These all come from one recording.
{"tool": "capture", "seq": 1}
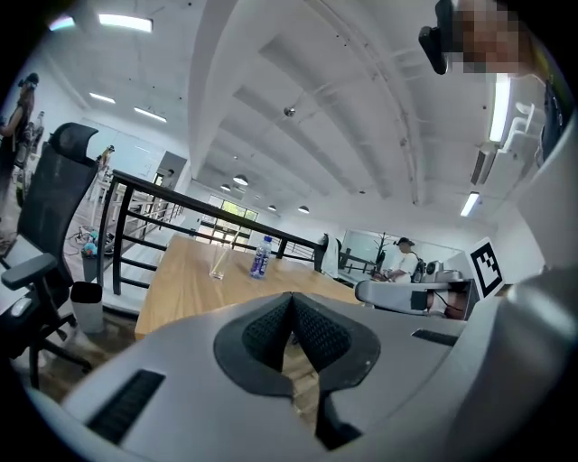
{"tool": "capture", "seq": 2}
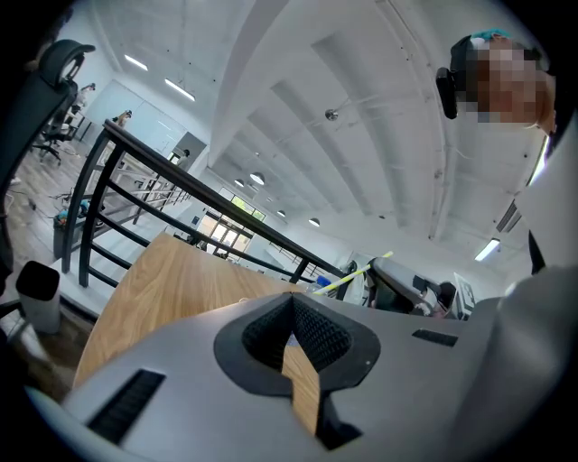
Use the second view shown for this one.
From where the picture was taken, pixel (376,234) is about 5.26 meters away.
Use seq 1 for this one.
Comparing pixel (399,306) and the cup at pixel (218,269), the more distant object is the cup at pixel (218,269).
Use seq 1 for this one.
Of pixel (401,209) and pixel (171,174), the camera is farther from pixel (401,209).
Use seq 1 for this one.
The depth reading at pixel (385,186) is 4.39 meters.
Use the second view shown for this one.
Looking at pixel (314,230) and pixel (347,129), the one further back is pixel (314,230).
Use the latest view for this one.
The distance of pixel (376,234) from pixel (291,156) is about 4.63 meters.
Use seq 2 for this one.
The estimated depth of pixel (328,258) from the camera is 6.33 meters.
